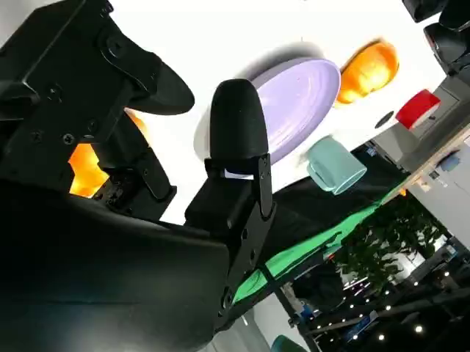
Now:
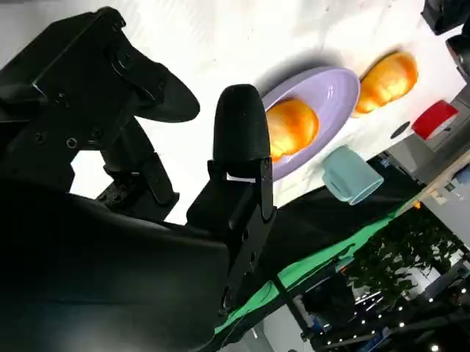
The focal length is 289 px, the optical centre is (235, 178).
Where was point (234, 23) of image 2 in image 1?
[210, 14]
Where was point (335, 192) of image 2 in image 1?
[319, 182]
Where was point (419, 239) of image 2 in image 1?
[405, 225]
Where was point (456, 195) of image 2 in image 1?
[440, 182]
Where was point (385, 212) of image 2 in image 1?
[371, 200]
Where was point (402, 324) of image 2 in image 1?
[388, 307]
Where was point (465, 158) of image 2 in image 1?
[449, 146]
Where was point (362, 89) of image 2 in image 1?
[343, 79]
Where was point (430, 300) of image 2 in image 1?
[415, 283]
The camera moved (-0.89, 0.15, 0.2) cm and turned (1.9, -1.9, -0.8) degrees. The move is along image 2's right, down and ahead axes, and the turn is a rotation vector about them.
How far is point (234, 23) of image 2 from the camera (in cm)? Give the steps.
Match in image 1: (210, 14)
Lens distortion: small
With the camera's turn undone = (210, 14) rotated by (-1.9, 1.9, 0.8) degrees = (222, 27)
Shift in x = 222 - 234 = -12 px
Pixels from centre = 222 - 235 = -13 px
Depth = (focal length * move right - pixels from centre * move ahead) / shift = (289 * (-0.89) - (-13) * 0.2) / (-12) = (-257.21 - (-2.6)) / (-12) = -254.61 / (-12) = 21.2 cm
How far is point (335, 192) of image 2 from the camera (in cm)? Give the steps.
Match in image 1: (319, 182)
Lens distortion: small
With the camera's turn undone = (319, 182) rotated by (-1.9, 1.9, 0.8) degrees = (329, 193)
Shift in x = 329 - 335 = -6 px, too small to triangulate
Depth by eye ~ 53.8 cm
